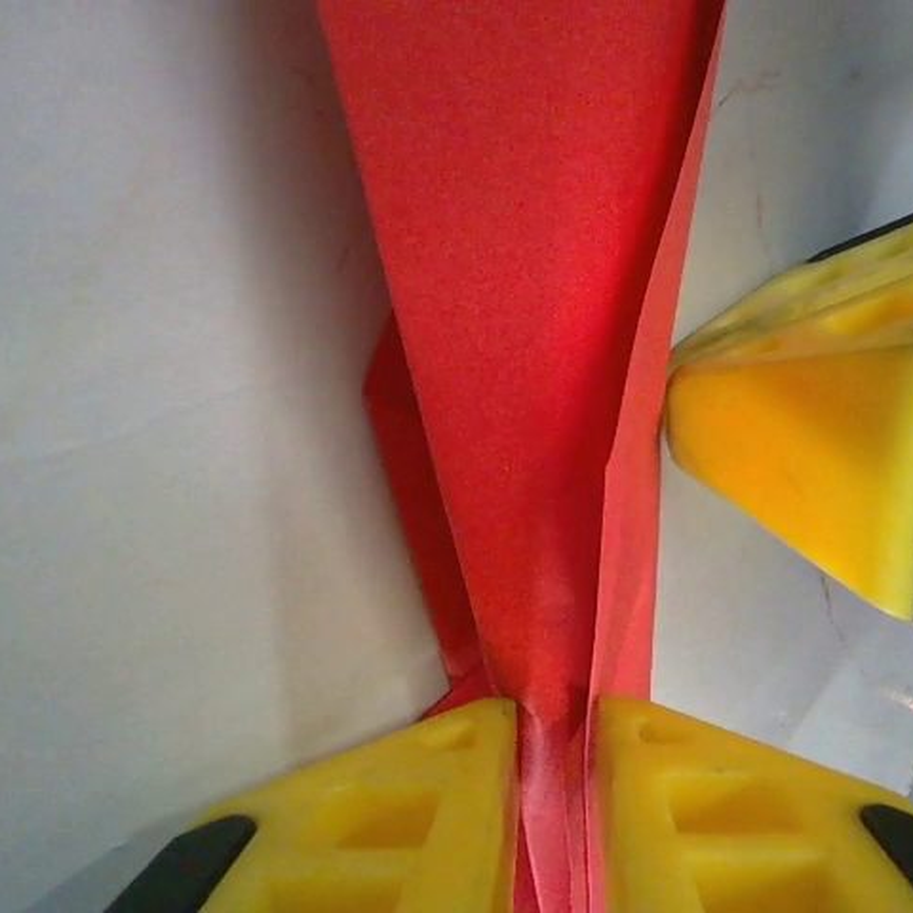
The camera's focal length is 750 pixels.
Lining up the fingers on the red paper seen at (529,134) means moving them 0.1 inches to the left and 2.7 inches up.
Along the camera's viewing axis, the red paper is 3.0 inches out.
